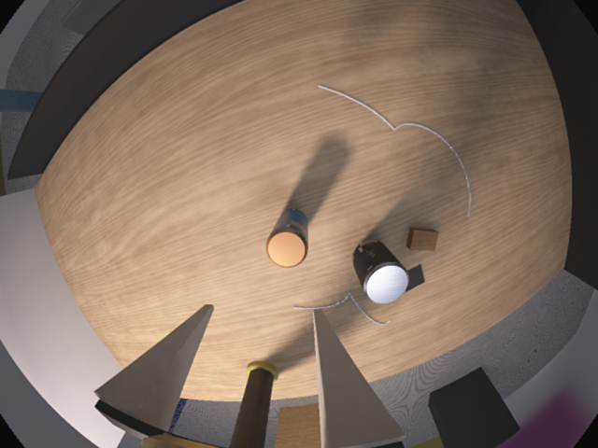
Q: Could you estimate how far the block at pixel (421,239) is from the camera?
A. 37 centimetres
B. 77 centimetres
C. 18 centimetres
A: A
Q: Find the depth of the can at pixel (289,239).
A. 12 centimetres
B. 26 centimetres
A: B
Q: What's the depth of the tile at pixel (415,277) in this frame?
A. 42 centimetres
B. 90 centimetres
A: A
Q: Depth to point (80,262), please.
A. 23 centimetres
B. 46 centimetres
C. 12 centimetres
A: B
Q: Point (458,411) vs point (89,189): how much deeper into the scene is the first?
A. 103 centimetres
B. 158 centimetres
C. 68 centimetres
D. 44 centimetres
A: C
